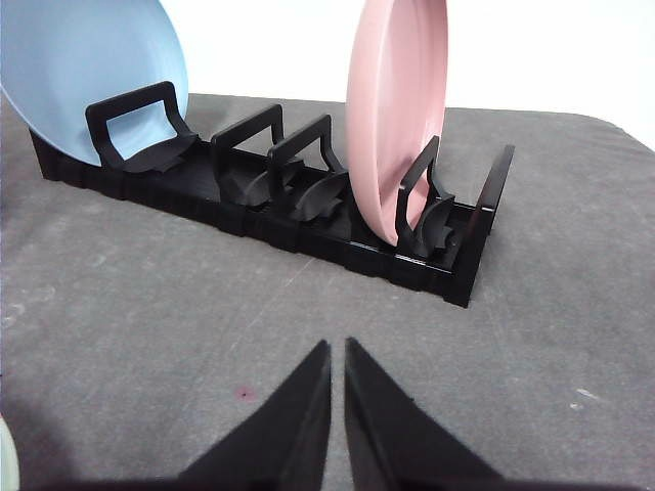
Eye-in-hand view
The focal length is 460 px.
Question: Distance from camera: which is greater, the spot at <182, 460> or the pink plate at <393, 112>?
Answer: pink plate at <393, 112>

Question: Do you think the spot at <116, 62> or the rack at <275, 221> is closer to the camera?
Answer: rack at <275, 221>

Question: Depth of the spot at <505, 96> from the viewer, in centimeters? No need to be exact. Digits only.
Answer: 69

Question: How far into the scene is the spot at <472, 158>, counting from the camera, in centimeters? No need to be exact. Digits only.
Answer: 55

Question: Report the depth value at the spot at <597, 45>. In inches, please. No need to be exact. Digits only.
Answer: 25

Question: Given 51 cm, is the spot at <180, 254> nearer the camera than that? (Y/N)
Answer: Y

